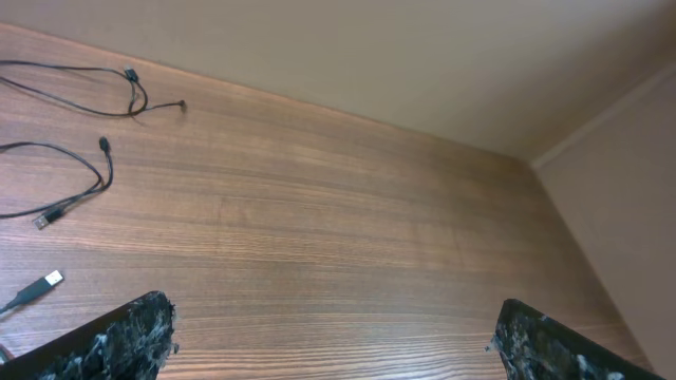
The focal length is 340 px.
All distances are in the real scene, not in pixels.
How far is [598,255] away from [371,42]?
0.810m

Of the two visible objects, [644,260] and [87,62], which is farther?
[644,260]

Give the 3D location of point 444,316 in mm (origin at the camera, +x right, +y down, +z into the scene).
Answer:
(184, 218, 594)

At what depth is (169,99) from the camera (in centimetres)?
59.5

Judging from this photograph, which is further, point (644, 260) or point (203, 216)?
point (644, 260)

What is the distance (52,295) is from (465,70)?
0.805 meters

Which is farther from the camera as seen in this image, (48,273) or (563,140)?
(563,140)

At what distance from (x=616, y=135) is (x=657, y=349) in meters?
0.523

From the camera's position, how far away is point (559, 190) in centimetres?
100.7

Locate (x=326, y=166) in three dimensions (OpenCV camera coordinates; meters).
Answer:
(-0.023, -0.049, 0.675)

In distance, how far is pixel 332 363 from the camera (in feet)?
1.516

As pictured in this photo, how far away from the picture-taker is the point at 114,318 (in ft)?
0.241

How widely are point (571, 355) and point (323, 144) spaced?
65.8 cm

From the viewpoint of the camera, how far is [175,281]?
17.08 inches

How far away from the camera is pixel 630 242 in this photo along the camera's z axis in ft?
2.761

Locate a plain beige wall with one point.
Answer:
(369, 53)

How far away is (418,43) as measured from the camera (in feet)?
2.241

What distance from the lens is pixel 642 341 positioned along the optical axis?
2.617 feet
